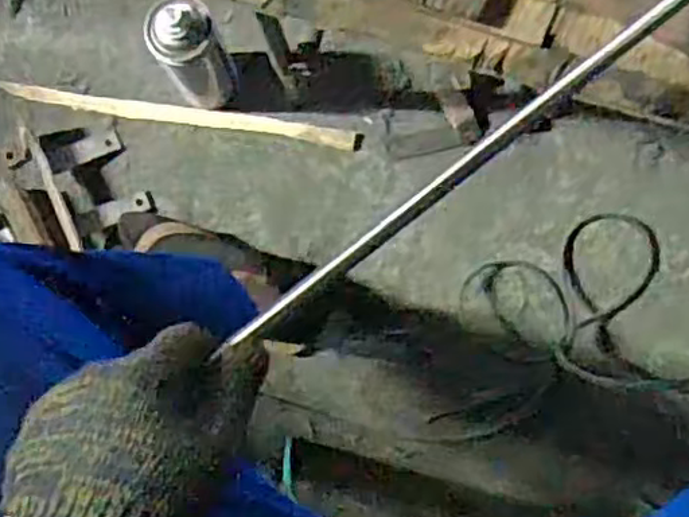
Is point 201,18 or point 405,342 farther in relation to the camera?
point 405,342

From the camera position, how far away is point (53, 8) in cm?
87.4

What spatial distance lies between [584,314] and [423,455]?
217mm

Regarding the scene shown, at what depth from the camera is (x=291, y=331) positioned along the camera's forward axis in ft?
2.774

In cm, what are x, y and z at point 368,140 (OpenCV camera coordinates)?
(2.4, -12.3, 86.1)

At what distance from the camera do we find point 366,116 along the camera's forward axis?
2.807 ft

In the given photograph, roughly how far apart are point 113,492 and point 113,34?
64.5cm

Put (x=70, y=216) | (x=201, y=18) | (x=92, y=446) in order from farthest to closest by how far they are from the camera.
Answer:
(x=70, y=216) > (x=201, y=18) > (x=92, y=446)

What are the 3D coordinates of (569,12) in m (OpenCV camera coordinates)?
(0.126, -0.138, 0.472)

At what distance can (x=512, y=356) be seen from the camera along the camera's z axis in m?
0.858

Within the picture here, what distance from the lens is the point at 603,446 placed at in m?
0.833

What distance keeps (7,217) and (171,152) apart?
0.596 feet

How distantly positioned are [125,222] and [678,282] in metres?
0.568

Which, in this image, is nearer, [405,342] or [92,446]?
[92,446]

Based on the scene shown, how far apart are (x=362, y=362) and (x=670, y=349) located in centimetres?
30.7

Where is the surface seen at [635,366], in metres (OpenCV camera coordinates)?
(0.288, 0.107, 0.842)

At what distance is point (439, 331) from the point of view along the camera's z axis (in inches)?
34.10

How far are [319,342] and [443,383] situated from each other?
0.443ft

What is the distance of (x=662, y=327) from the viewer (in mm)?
852

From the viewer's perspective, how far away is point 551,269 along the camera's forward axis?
854 millimetres

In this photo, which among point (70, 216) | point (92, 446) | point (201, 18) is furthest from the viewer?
point (70, 216)

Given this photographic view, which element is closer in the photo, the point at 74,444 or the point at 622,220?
the point at 74,444

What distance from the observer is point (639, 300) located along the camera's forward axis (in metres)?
0.852
